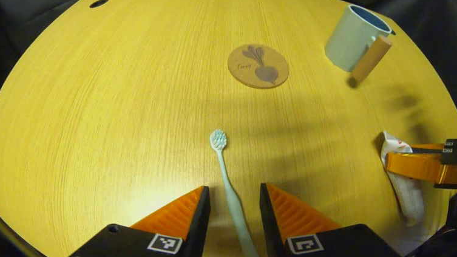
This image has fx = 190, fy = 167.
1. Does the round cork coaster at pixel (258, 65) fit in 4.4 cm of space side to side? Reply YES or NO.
NO.
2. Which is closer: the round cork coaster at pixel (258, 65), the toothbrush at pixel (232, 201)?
The toothbrush.
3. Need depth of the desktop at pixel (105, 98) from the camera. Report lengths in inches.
Around 7.9 in.
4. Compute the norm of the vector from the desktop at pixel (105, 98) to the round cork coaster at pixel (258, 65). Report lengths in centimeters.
Around 20.4 cm.
